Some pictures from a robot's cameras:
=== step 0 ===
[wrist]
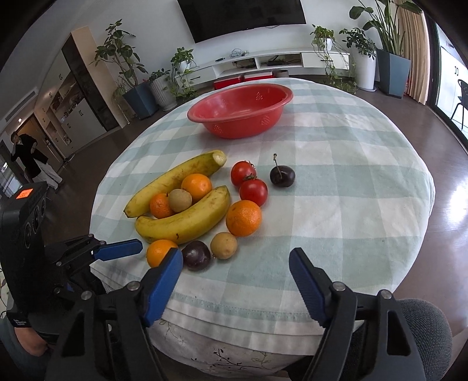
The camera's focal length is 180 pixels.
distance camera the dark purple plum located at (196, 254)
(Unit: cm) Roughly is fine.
16 centimetres
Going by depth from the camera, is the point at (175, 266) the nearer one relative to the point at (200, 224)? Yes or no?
Yes
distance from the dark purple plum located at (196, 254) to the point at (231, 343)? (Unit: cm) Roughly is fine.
9 centimetres
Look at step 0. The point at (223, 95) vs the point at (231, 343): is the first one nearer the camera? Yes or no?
No
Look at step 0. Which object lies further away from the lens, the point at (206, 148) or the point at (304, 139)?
The point at (206, 148)
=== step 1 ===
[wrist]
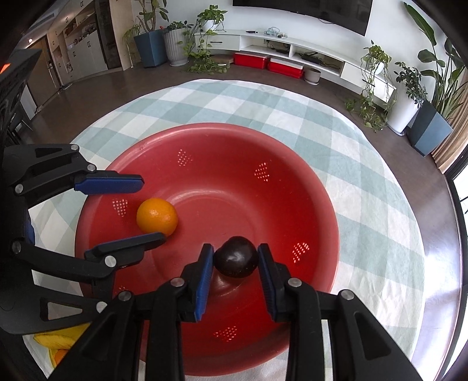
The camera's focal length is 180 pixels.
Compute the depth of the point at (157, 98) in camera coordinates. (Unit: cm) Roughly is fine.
29 centimetres
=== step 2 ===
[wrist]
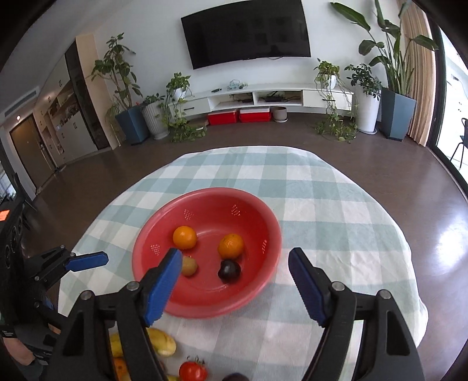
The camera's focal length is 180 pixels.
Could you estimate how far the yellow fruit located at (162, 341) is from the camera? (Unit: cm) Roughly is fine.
14 centimetres
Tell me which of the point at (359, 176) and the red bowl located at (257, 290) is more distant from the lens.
The point at (359, 176)
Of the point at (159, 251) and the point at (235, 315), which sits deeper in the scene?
The point at (159, 251)
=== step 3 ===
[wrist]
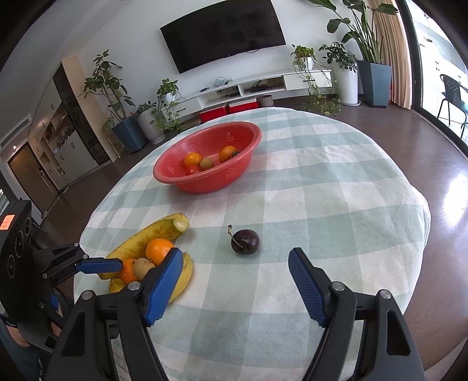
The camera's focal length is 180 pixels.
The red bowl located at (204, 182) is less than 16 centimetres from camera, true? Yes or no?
No
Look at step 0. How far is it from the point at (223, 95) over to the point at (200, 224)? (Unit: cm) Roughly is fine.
31 centimetres
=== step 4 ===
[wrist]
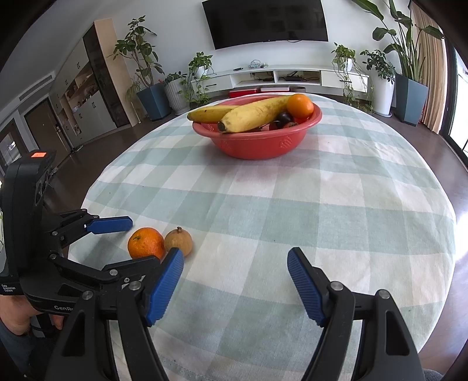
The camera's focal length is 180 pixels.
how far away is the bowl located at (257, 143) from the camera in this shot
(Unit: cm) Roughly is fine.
20 centimetres
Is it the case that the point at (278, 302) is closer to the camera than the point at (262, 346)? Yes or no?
No
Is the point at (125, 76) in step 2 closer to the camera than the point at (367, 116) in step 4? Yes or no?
No
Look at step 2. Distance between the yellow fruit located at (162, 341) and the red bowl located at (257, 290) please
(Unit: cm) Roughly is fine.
12 centimetres
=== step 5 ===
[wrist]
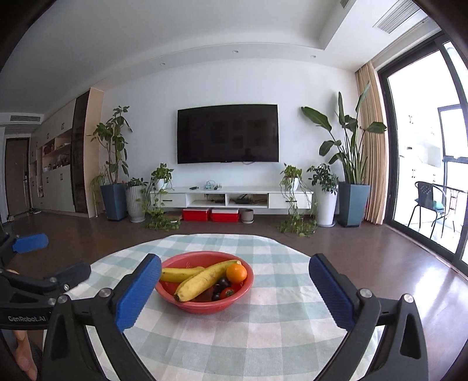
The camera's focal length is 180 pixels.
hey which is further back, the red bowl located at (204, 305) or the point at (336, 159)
The point at (336, 159)
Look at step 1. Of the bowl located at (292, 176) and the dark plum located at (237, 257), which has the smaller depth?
The dark plum
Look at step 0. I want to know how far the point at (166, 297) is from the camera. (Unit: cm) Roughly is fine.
8 centimetres
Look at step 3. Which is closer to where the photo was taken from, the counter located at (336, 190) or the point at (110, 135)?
The counter located at (336, 190)
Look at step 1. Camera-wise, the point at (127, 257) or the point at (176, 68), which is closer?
The point at (127, 257)
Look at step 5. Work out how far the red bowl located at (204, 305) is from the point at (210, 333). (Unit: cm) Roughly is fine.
6 centimetres
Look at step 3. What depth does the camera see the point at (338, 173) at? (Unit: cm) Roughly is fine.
23 centimetres
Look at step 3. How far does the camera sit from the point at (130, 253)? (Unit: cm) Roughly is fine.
20 centimetres
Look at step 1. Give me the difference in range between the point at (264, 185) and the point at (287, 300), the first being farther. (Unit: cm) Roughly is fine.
9 centimetres
